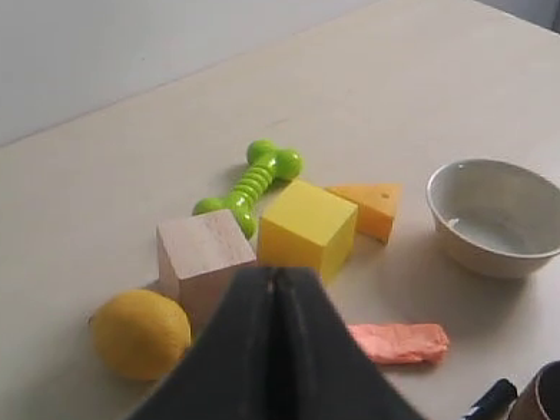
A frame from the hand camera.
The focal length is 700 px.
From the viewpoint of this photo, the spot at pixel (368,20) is 98 centimetres away.
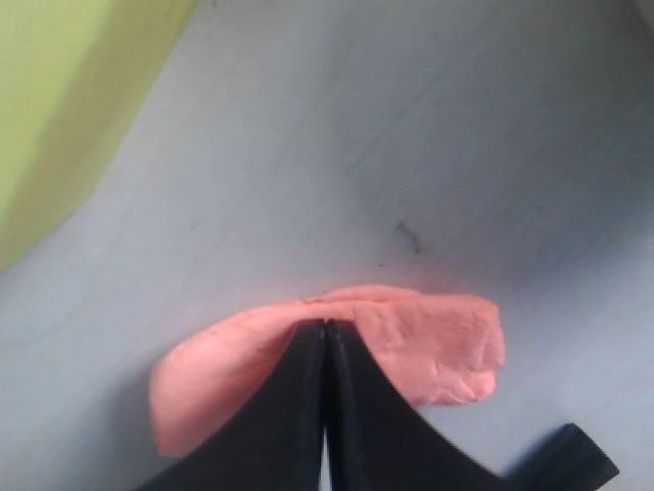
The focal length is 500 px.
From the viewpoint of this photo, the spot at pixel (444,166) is 12 centimetres away.
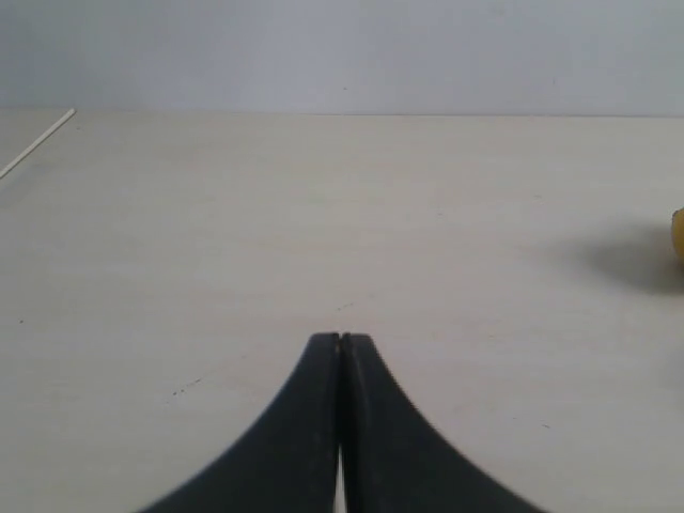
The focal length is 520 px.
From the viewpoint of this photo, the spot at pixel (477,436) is 29 centimetres away.
